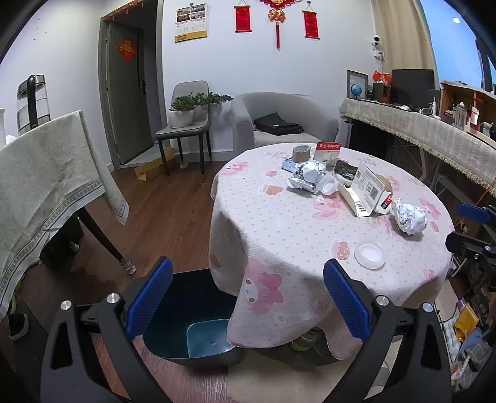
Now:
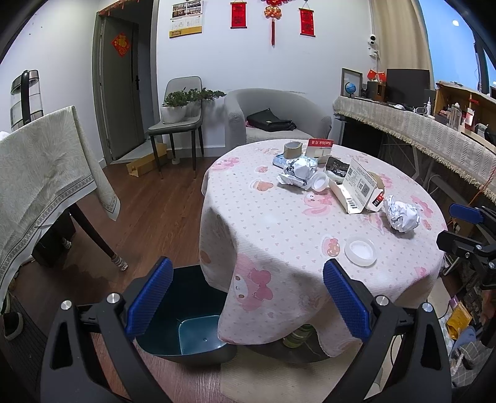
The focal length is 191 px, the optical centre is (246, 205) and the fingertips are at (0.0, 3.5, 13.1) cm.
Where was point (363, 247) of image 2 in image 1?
[373, 249]
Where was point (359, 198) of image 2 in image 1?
[368, 201]
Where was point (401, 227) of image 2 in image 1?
[409, 229]
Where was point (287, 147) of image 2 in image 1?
[296, 151]
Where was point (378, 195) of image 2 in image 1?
[386, 198]
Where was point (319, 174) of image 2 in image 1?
[328, 178]
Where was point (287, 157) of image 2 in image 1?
[296, 161]
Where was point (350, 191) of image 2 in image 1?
[358, 194]
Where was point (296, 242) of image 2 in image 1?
[306, 246]
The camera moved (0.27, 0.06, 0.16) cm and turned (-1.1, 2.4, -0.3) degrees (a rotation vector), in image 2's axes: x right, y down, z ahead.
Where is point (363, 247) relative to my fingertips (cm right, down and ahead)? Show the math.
In image 1: (373, 249)
Lens distortion: too large to triangulate
Depth by eye ≈ 18.1 cm
Right of the camera ≈ 13.2 cm
Down from the camera ≈ 4.7 cm
From the fingertips = (right, down, depth) - fingertips = (13.2, 4.7, 18.1) - (0.0, 3.5, 13.1) = (13.2, 1.2, 5.0) cm
Between the fingers? no
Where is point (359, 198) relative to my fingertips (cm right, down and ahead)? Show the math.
In image 1: (368, 201)
Lens distortion: too large to triangulate
Depth by eye ≈ 23.9 cm
Right of the camera ≈ 16.2 cm
Down from the camera ≈ -0.9 cm
From the fingertips = (right, down, depth) - fingertips = (16.2, -0.9, 23.9) - (0.0, 3.5, 13.1) = (16.2, -4.4, 10.8) cm
Between the fingers? no
